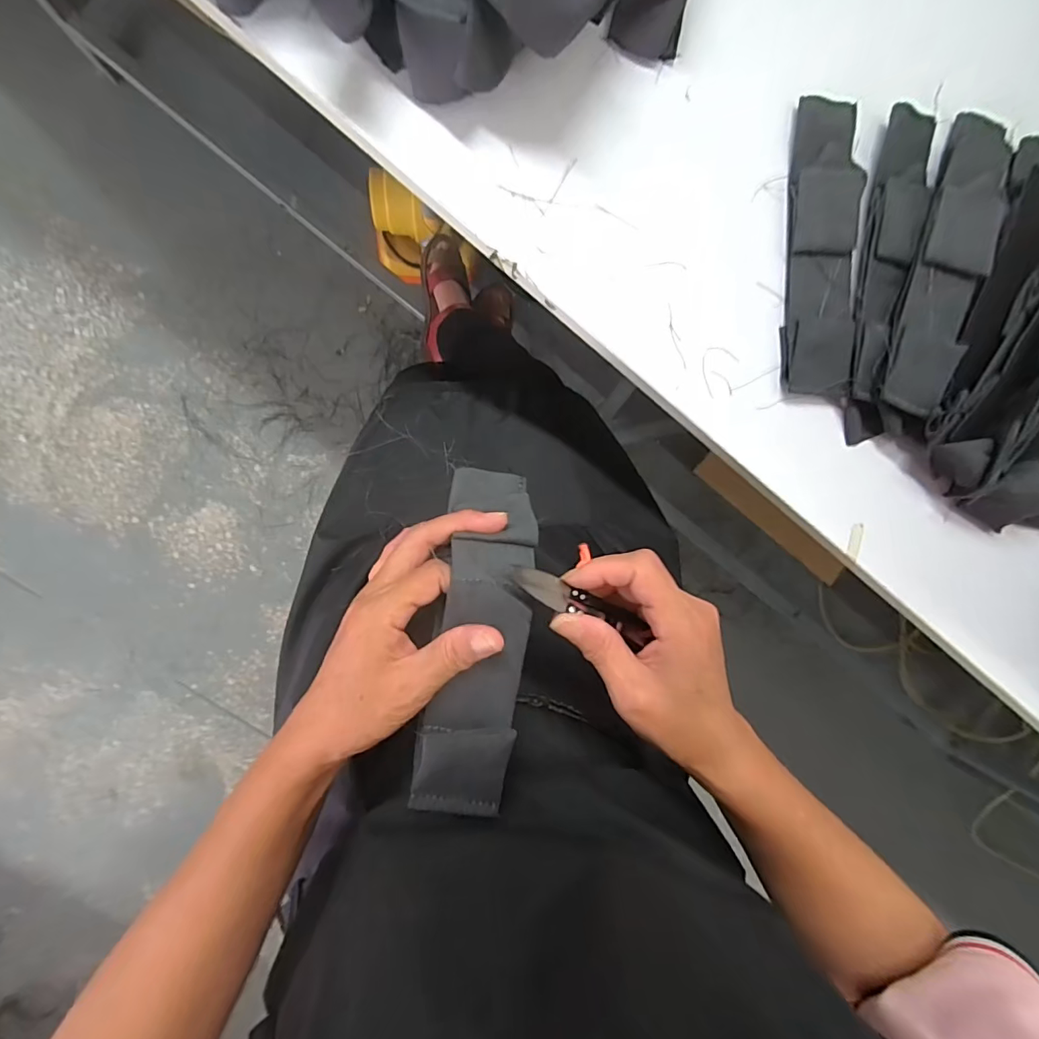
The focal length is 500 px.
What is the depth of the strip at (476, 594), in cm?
26.1
